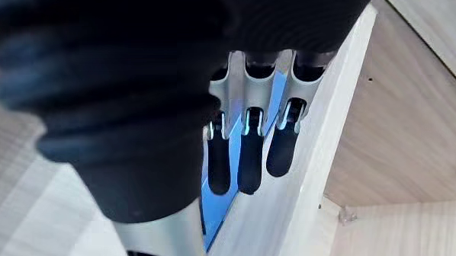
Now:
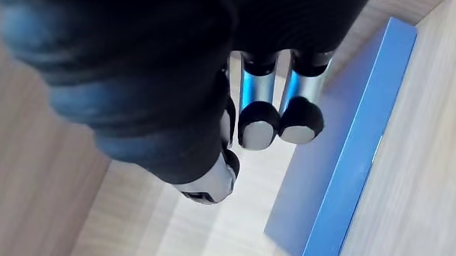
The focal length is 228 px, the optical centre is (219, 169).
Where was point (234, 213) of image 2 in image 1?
[119, 243]
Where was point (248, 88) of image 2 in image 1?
moved
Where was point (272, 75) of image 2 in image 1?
on the gripper
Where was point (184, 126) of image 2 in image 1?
on the gripper
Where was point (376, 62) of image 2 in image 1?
hidden
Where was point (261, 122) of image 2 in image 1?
moved
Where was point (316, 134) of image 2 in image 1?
moved
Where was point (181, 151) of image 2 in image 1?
on the gripper
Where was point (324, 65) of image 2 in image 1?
on the gripper
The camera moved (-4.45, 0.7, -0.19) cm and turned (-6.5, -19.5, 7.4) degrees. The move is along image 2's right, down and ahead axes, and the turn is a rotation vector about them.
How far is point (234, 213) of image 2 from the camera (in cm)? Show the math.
In image 1: (119, 243)
Lens distortion: small
Corrected for the turn = (119, 243) rotated by (6.5, 19.5, -7.4) degrees = (211, 217)
Shift in x = 211 - 234 = -23 px
Pixels from centre = 211 - 219 = -8 px
Depth = (focal length × move right - pixels from centre × move ahead) / shift = (228 × (-4.45) - (-8) × (-0.19)) / (-23) = (-1014.6 - 1.52) / (-23) = -1016.12 / (-23) = 44.2 cm
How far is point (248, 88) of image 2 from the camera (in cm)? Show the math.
In image 1: it moved, so can't triangulate
Depth by eye ≈ 12.0 cm
